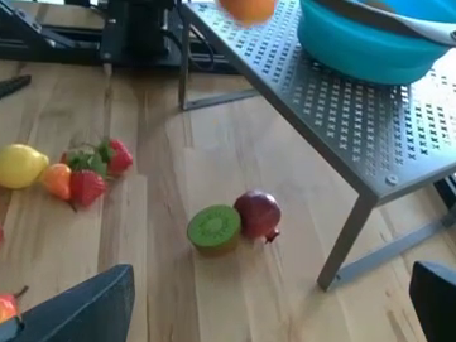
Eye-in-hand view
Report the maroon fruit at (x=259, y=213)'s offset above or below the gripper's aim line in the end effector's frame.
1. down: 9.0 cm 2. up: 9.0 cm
1
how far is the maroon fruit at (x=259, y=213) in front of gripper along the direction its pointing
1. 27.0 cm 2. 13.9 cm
1
